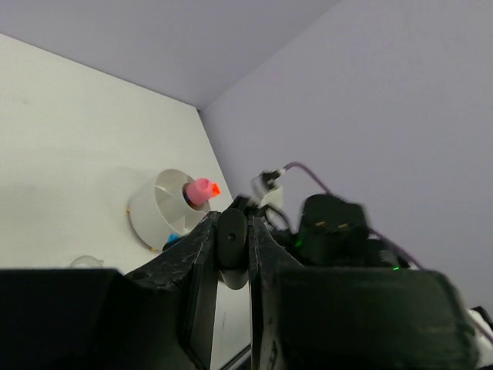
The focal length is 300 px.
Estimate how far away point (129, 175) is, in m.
0.628
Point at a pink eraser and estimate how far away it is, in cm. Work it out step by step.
Pixel: (201, 190)
Edges: (189, 198), (213, 183)
Apparent size = sqrt((213 - 189)^2 + (198 - 183)^2) = 28 px
Actual size ≈ 5.1 cm
Depth = focal length * actual size / apparent size = 300 * 5.1 / 28 = 54.6 cm
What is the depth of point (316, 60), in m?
0.845
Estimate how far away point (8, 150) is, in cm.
45.4
